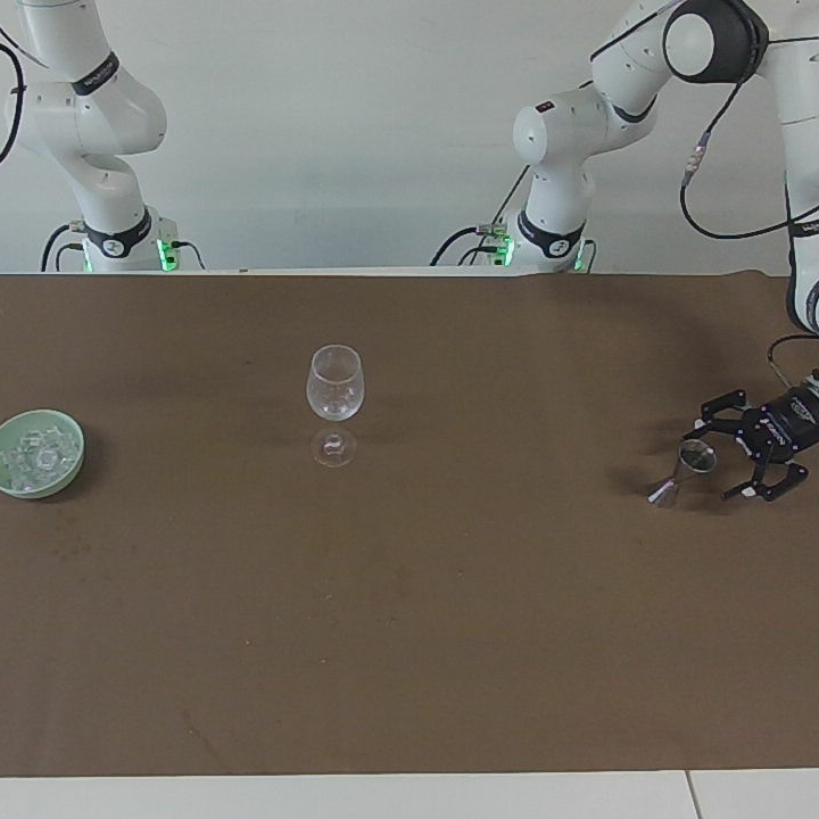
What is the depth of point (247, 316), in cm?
118.6
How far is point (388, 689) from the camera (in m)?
0.84
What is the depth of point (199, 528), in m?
0.96
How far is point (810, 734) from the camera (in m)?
0.82
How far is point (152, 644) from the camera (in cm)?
86.4
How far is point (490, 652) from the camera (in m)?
0.87
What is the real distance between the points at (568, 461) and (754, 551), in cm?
26.8
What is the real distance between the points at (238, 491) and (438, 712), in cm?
39.2
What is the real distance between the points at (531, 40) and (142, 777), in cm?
158.4
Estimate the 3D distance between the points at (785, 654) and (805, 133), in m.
0.63
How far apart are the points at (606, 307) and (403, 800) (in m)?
0.85
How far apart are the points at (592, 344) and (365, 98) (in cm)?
85.9
